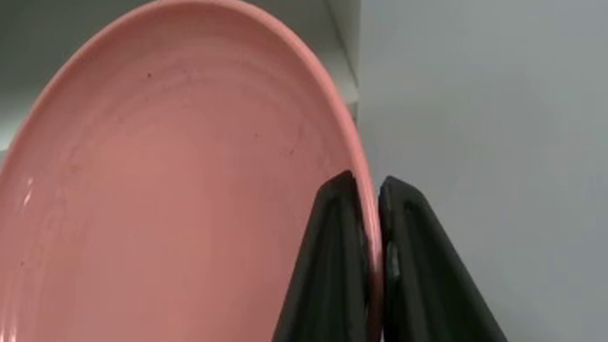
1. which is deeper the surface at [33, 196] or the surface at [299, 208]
the surface at [33, 196]
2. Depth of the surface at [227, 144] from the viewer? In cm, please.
16.0 cm
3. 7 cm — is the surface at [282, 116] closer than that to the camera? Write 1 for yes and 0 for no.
0
